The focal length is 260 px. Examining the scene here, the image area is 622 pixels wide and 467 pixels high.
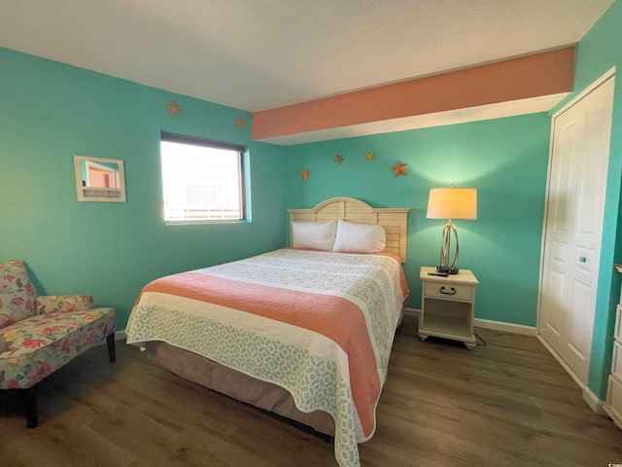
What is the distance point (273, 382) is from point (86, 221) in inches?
86.1

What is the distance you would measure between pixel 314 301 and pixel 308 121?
2274mm

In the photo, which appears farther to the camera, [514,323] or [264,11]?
[514,323]

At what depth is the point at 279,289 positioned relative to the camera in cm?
165

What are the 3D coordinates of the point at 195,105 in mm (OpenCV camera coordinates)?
(-1276, -1416, 2852)

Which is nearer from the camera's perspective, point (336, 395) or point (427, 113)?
point (336, 395)

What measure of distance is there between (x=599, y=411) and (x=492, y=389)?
0.52m

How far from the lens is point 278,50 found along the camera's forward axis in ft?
6.39

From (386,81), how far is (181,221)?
257cm

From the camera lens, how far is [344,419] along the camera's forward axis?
110 cm

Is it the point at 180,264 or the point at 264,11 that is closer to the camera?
the point at 264,11

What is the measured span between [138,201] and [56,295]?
100 cm

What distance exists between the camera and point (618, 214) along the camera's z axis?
4.73ft

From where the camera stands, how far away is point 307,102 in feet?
9.74

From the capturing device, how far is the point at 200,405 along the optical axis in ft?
5.37

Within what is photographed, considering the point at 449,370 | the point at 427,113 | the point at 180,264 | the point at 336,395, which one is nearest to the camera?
the point at 336,395

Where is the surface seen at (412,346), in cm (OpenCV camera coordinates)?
(92, 102, 233)

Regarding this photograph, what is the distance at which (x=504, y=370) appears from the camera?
1.96 m

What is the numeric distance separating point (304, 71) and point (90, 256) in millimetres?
2508

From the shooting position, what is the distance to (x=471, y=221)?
8.86ft

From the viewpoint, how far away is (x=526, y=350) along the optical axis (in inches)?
88.0

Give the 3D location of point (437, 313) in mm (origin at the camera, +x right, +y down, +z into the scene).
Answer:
(1370, 866, 2779)

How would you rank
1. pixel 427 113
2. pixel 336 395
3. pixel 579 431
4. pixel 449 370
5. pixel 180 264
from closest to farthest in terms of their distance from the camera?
1. pixel 336 395
2. pixel 579 431
3. pixel 449 370
4. pixel 427 113
5. pixel 180 264
